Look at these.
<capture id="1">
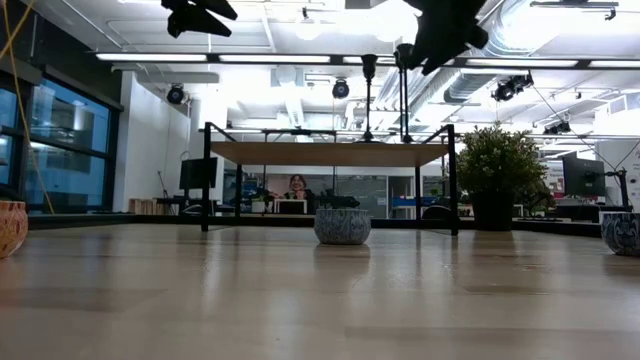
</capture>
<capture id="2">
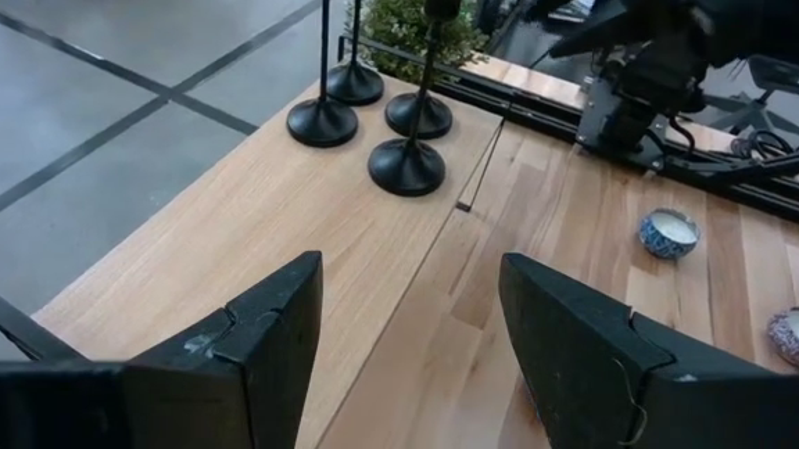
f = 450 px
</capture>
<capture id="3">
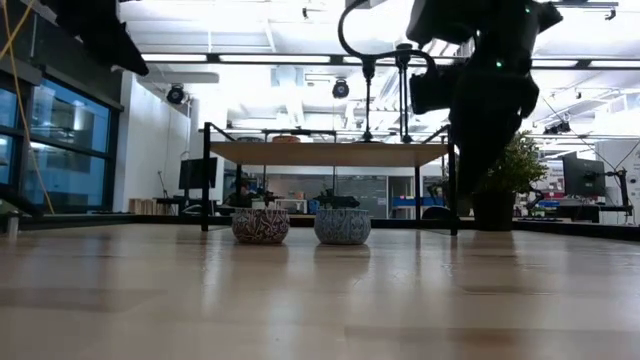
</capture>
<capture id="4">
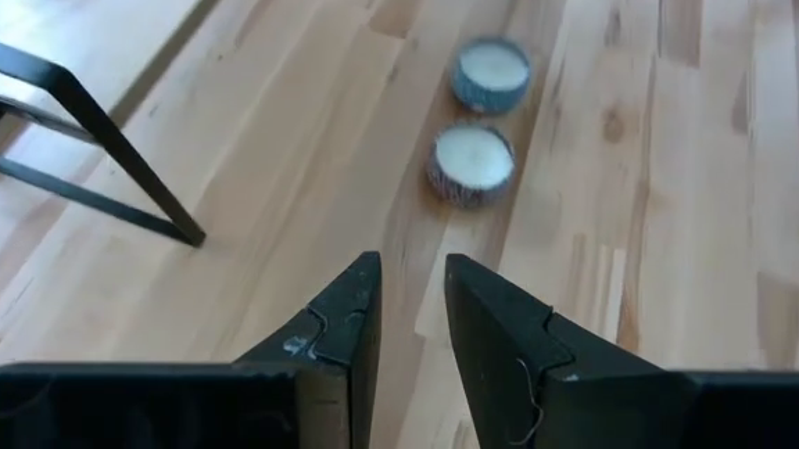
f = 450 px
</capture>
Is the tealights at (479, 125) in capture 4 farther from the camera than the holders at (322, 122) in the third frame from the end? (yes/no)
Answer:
no
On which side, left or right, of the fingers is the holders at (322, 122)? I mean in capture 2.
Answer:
left
